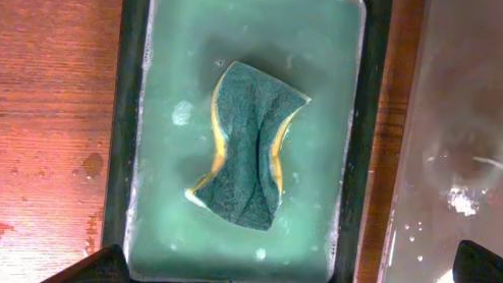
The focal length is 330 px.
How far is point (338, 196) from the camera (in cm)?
28.9
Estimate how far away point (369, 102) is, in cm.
27.6
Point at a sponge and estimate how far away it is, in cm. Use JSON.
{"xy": [249, 144], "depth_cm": 25.7}
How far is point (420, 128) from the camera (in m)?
0.303
